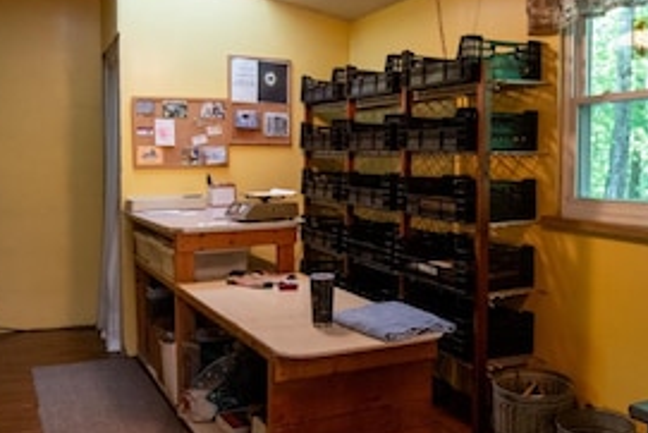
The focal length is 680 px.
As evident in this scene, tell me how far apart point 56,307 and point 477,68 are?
383 cm

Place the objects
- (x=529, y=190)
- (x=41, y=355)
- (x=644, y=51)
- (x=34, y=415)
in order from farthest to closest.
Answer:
(x=41, y=355) → (x=34, y=415) → (x=529, y=190) → (x=644, y=51)

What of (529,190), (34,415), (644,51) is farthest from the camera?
(34,415)

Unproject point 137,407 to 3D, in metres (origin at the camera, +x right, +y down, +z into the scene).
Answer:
(-0.92, 0.96, 3.54)

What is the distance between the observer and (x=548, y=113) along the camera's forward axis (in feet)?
9.63

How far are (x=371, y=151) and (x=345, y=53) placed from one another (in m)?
1.34

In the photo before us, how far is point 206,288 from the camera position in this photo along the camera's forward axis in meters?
3.01

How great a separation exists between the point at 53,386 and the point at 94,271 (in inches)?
60.8

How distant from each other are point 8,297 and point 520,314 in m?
3.82

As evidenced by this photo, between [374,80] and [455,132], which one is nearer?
[455,132]

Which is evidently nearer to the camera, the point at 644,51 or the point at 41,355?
the point at 644,51

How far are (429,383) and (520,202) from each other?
3.34ft

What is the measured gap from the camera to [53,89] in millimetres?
5154

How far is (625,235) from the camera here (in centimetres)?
253

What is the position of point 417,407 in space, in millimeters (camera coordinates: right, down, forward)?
(336, 668, 2356)

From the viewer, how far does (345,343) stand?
2.14 m

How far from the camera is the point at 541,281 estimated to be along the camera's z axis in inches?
117

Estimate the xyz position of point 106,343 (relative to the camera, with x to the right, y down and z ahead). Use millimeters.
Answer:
(-1453, 860, 4780)

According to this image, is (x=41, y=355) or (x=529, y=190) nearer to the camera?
(x=529, y=190)

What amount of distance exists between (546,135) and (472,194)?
1.47ft

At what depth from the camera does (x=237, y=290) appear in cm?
294

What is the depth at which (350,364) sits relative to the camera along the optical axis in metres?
2.12

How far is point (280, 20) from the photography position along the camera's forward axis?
15.1ft
